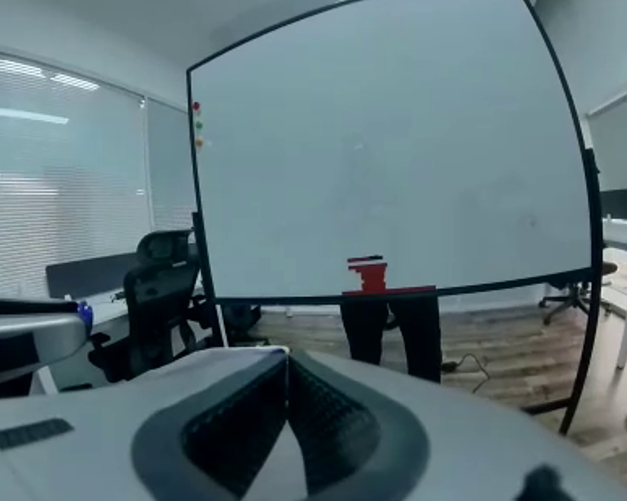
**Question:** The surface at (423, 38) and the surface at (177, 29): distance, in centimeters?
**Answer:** Somewhere around 315.7 cm.

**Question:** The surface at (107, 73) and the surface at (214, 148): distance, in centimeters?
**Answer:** Somewhere around 195.9 cm.

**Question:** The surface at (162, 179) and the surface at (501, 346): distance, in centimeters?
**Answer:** Somewhere around 320.8 cm.

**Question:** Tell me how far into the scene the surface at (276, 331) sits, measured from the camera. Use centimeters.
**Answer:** Approximately 266.8 cm.

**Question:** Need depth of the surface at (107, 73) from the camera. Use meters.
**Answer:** The camera is 1.373 m from the surface at (107, 73).

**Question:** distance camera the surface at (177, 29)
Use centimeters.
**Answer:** Somewhere near 198.3 cm.

